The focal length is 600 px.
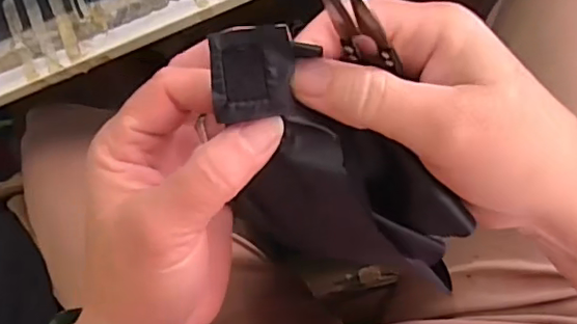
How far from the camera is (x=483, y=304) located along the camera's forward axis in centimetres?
43.9

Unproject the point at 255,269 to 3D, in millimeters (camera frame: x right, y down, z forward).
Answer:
(-28, 91, 503)

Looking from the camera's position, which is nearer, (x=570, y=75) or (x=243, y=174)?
(x=243, y=174)

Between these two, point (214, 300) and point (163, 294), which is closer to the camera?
point (163, 294)

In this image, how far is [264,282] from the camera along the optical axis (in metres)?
0.51

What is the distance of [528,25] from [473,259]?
189 mm

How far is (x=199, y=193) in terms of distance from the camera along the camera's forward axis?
206 mm

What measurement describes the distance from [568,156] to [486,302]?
0.26m

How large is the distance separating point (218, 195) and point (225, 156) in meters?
0.01

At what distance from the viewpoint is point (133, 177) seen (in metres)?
0.23

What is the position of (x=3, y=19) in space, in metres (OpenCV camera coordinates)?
(-0.205, -0.103, 0.429)

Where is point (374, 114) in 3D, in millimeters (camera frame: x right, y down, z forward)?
(30, -16, 207)

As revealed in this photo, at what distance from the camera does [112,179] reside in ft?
0.74

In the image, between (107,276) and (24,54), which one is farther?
(24,54)

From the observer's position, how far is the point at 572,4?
1.505ft

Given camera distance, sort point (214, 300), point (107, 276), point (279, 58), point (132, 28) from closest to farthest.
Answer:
point (279, 58), point (107, 276), point (214, 300), point (132, 28)

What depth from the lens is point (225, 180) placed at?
0.21 m

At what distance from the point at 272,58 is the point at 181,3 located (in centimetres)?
23.1

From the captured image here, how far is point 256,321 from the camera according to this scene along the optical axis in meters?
0.49

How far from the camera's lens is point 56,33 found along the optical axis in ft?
1.39

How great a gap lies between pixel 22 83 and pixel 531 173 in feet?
1.18

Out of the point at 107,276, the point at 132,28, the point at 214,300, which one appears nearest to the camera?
the point at 107,276

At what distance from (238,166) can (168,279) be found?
48 millimetres
